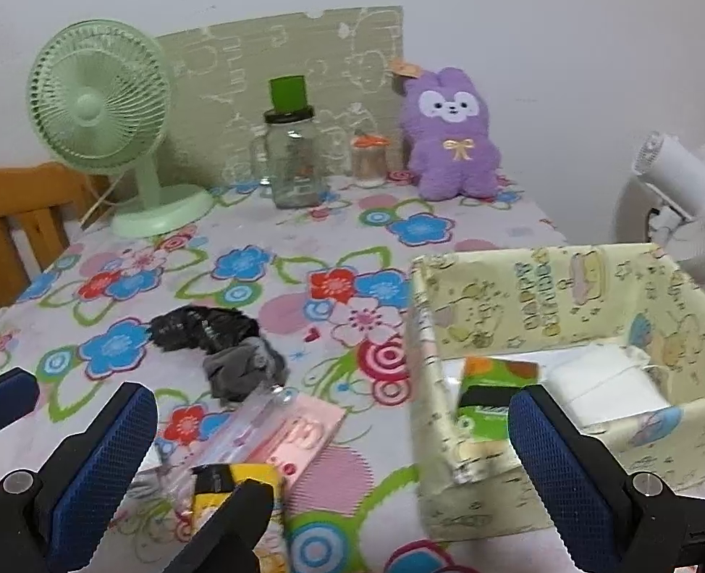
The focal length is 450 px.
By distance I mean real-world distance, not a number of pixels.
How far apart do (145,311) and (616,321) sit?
445 millimetres

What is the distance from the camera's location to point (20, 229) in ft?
2.495

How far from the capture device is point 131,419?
0.309 feet

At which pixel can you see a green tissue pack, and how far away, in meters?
[495, 387], 0.270 meters

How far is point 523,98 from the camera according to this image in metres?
0.684

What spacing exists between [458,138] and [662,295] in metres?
0.402

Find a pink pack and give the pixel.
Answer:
(296, 435)

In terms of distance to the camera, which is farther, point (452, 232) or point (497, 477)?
point (452, 232)

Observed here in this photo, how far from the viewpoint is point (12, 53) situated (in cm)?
57.8

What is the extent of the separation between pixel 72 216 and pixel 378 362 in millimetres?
738

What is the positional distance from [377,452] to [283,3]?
651 mm

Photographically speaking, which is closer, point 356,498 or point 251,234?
point 356,498

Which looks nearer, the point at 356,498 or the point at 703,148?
the point at 356,498

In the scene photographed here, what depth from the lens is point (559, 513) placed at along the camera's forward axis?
8.0 cm

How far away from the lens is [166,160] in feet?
2.385

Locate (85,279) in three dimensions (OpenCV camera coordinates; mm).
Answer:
(-346, -6, 508)

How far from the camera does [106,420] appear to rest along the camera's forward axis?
8.8cm

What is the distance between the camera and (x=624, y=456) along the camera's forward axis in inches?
6.62

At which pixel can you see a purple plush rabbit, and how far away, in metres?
(452, 145), 0.595 metres

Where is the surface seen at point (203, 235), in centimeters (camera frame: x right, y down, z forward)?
(-20.3, -6.9, 58.4)

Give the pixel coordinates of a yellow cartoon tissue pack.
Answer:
(238,485)

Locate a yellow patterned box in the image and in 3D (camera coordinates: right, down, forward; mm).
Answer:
(690,463), at (192, 103, 184)
